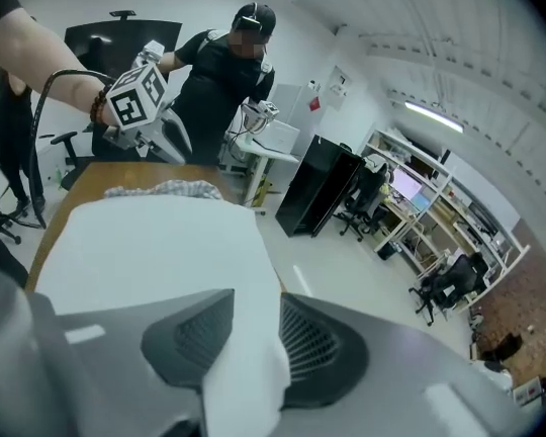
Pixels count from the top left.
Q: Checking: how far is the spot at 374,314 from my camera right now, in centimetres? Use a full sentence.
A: The spot at 374,314 sits 123.7 centimetres from the camera.
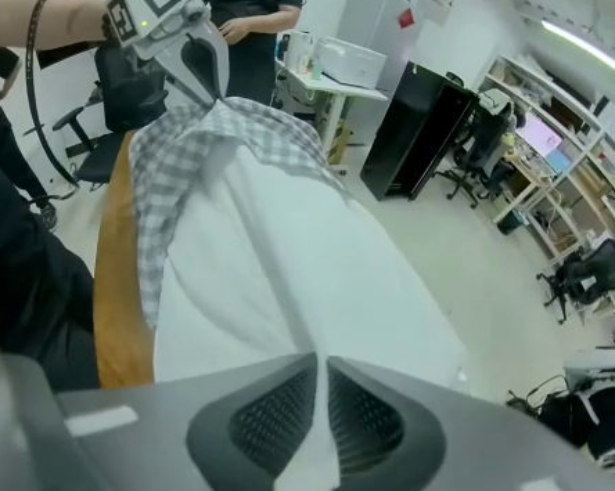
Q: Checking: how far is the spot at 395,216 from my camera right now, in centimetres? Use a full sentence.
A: The spot at 395,216 sits 158.0 centimetres from the camera.
